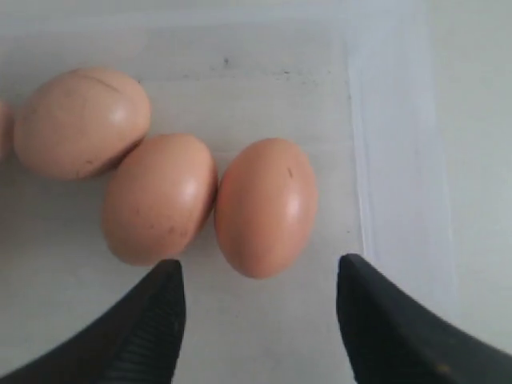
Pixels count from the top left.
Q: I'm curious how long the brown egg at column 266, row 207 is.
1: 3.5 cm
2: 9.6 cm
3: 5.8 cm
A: 3: 5.8 cm
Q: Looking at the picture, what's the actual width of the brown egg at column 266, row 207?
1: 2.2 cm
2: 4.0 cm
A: 2: 4.0 cm
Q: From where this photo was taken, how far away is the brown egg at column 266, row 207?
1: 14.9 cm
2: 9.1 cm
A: 1: 14.9 cm
